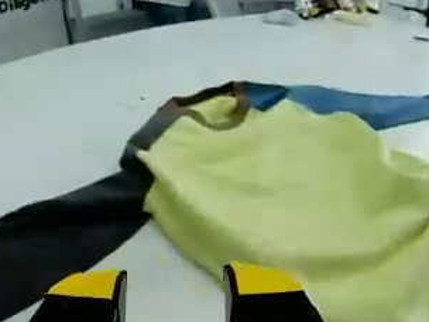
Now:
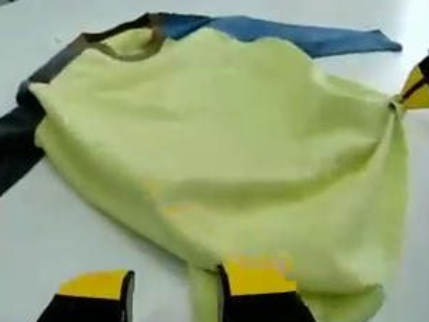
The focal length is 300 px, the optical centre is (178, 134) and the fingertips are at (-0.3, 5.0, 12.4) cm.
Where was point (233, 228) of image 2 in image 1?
[320, 292]
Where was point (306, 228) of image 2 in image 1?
[374, 292]
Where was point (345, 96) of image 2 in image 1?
[406, 175]
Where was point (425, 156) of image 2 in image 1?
out of view
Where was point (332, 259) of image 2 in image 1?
[393, 315]
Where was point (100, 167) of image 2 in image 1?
[216, 240]
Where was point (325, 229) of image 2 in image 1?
[388, 292]
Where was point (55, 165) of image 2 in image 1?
[165, 231]
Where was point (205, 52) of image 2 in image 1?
[285, 125]
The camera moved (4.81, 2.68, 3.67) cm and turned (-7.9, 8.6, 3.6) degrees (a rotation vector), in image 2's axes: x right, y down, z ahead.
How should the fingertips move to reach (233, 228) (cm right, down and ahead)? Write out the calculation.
Same point in image 1: (320, 292)
Lens distortion: too large to triangulate
Depth ≈ 16.0 cm
Right of the camera ≈ 3.1 cm
Down from the camera ≈ 5.2 cm
From the fingertips = (right, down, depth) − fingertips = (3.1, 5.2, 16.0) − (-0.3, 5.0, 12.4) = (3.4, 0.2, 3.6) cm
Between the fingers? no
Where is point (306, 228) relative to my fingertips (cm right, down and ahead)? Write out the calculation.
Same point in image 1: (374, 292)
Lens distortion: too large to triangulate
Depth ≈ 15.3 cm
Right of the camera ≈ 7.3 cm
Down from the camera ≈ 5.3 cm
From the fingertips = (right, down, depth) − fingertips = (7.3, 5.3, 15.3) − (-0.3, 5.0, 12.4) = (7.6, 0.3, 2.9) cm
Between the fingers? no
